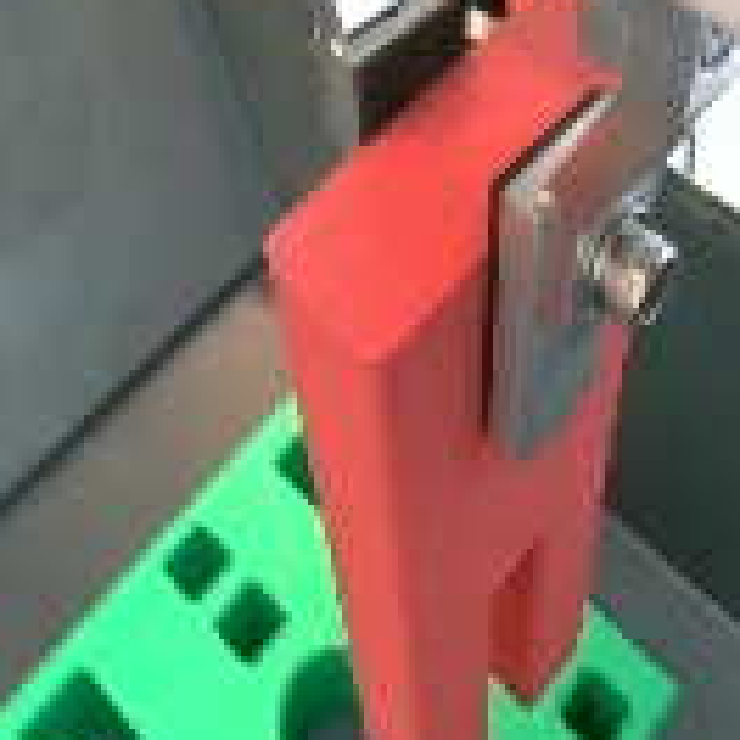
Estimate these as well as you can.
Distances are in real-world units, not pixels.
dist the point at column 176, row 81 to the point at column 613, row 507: 34 cm
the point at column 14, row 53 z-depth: 54 cm
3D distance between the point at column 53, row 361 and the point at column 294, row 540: 19 cm
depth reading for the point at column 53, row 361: 53 cm
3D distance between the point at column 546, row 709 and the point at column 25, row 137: 39 cm
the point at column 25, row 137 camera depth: 54 cm
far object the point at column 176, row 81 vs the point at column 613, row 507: the point at column 176, row 81
